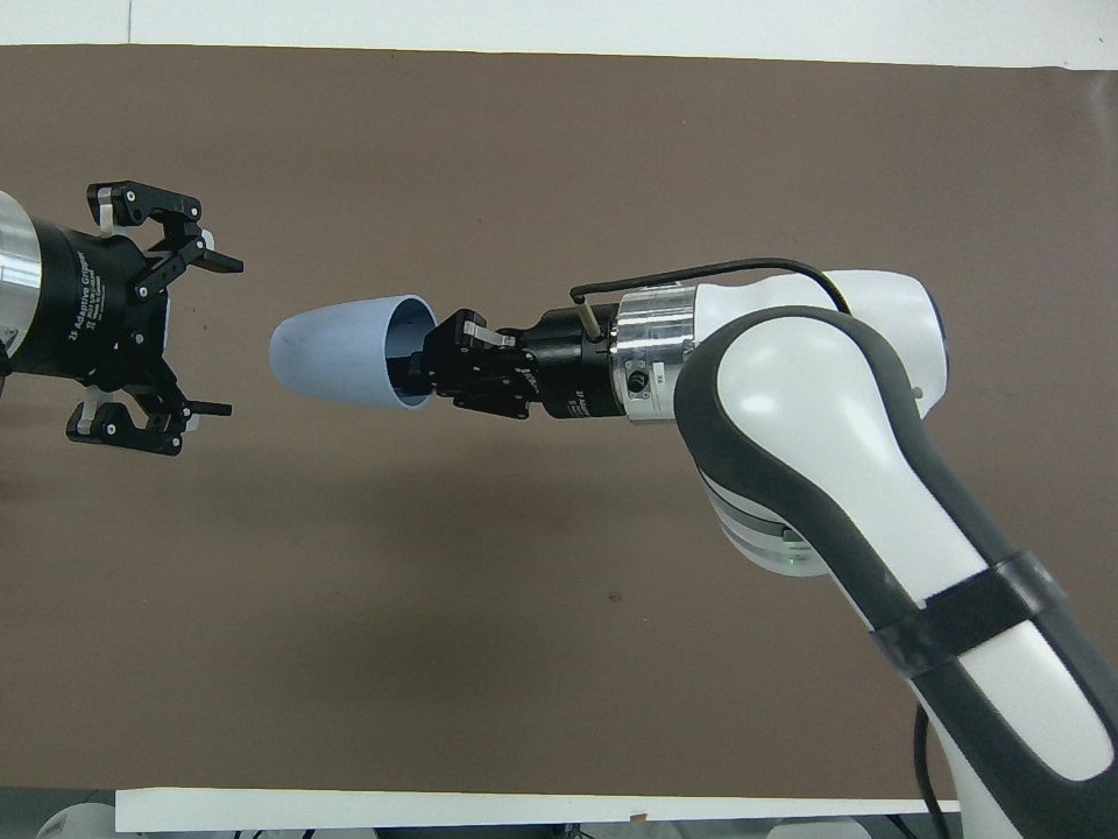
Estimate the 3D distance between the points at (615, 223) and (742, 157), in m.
0.161
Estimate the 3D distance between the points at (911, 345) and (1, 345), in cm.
44.7
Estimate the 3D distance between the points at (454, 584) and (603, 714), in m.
0.204
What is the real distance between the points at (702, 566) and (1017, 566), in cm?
54.9
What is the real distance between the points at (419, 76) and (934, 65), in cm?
57.6
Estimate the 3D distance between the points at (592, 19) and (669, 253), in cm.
28.0
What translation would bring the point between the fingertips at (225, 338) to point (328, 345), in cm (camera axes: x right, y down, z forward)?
6.4, 0.3, 2.1
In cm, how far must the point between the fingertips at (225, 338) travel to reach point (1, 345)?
18.5
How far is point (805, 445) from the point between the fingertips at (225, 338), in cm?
35.7
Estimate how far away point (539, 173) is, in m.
0.879
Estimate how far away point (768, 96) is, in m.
0.883
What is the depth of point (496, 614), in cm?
83.7
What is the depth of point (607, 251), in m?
0.873
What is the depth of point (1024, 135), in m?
0.881
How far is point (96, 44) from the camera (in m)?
0.882
